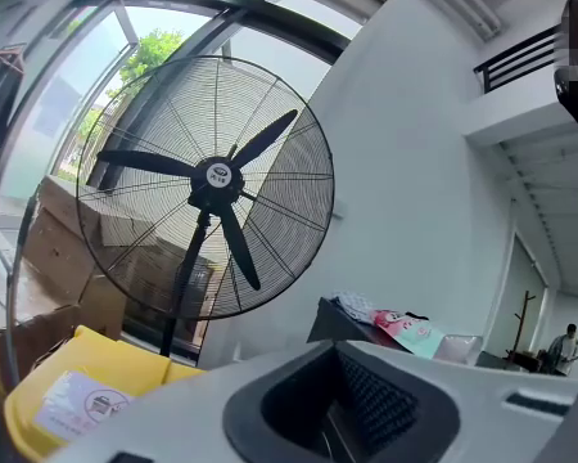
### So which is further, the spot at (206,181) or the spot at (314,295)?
the spot at (314,295)

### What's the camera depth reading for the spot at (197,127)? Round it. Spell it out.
fifty-one centimetres

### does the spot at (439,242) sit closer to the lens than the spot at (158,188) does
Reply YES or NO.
NO

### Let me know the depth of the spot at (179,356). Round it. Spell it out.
one hundred two centimetres

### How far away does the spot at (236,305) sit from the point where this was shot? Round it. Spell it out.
fifty-seven centimetres

